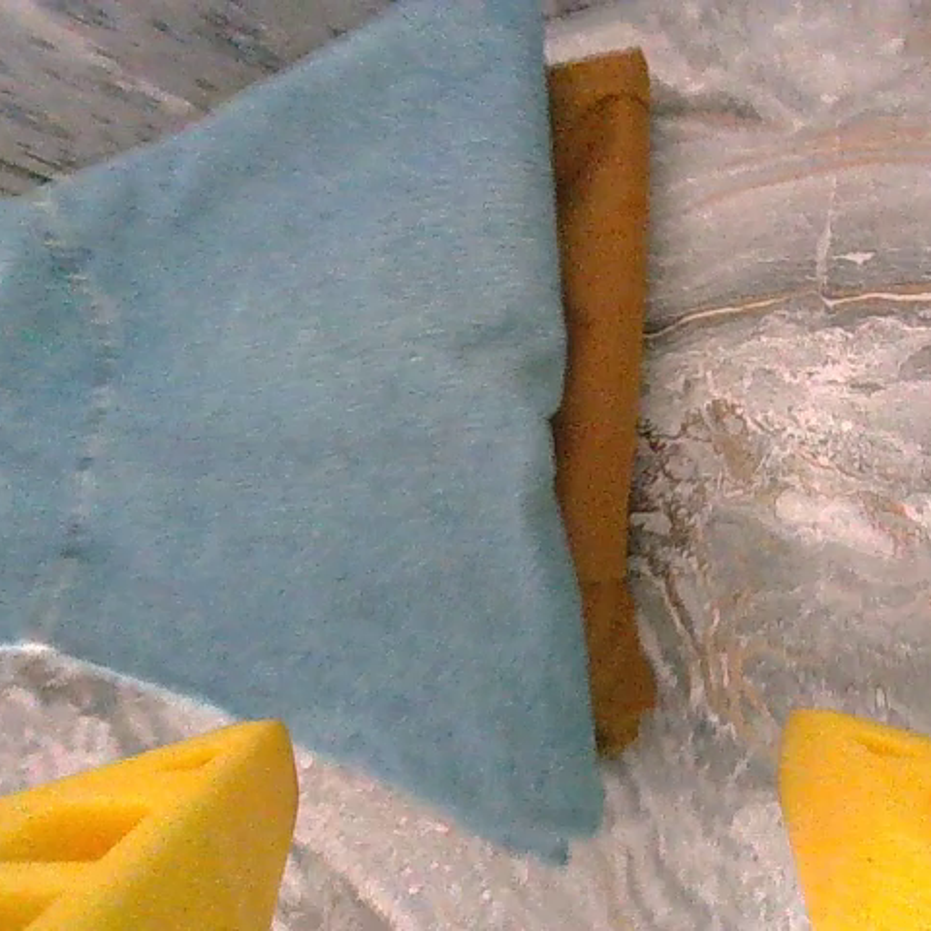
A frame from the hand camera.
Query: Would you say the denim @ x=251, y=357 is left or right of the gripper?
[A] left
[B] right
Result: [A] left
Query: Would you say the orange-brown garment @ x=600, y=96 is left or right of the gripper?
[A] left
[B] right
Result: [B] right
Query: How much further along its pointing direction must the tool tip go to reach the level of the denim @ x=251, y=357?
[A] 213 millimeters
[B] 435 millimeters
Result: [A] 213 millimeters
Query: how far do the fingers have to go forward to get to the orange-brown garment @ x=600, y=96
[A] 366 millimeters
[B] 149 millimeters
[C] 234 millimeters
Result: [C] 234 millimeters
